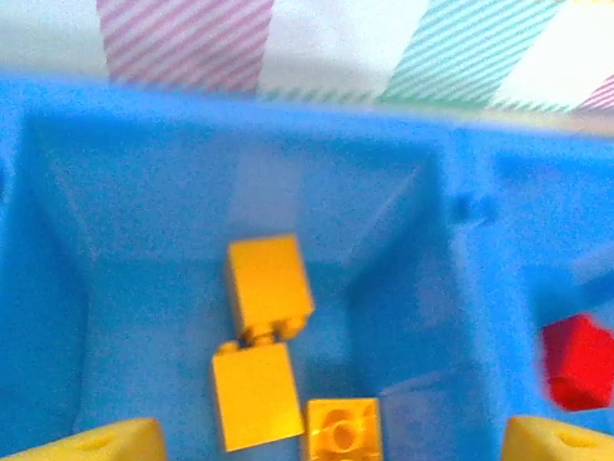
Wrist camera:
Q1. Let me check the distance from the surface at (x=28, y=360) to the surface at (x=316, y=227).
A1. ~12.4 cm.

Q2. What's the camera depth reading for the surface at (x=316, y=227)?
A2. ~22.5 cm.

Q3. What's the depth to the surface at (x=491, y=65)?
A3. ~33.6 cm.

